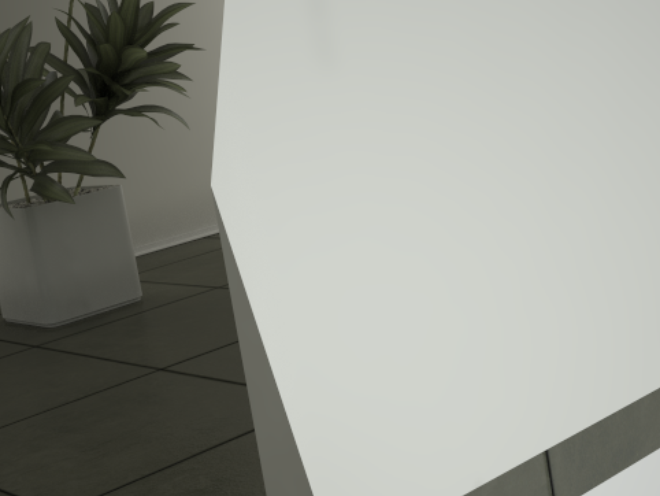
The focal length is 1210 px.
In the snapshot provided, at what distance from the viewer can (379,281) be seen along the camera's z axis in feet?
5.48

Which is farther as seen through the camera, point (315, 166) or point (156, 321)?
point (156, 321)

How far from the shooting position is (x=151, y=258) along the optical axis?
4425 millimetres

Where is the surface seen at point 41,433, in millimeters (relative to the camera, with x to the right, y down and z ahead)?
(-580, 372, 2452)

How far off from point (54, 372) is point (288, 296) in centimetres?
153

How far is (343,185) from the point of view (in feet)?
5.32

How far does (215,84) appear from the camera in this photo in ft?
15.6

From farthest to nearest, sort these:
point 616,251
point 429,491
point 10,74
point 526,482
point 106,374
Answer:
point 10,74 > point 106,374 > point 616,251 > point 526,482 > point 429,491

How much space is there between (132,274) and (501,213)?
2.00 m

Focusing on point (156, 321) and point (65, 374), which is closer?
point (65, 374)

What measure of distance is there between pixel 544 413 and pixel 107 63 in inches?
80.2

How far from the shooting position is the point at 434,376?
174 centimetres

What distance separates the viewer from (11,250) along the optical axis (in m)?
3.54

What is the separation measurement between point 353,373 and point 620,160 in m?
0.67

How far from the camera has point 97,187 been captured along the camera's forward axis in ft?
12.2

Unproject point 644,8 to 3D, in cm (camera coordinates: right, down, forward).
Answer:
(54, -41, 206)

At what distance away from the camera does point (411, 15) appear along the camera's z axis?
1.70 m

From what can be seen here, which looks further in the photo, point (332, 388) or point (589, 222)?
point (589, 222)

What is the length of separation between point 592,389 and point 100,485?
84 centimetres

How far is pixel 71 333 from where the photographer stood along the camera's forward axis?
3355 mm

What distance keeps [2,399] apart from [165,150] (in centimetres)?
199

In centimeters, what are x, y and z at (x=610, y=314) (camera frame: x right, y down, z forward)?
(46, 11, 201)

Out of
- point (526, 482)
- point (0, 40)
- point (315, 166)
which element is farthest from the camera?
point (0, 40)
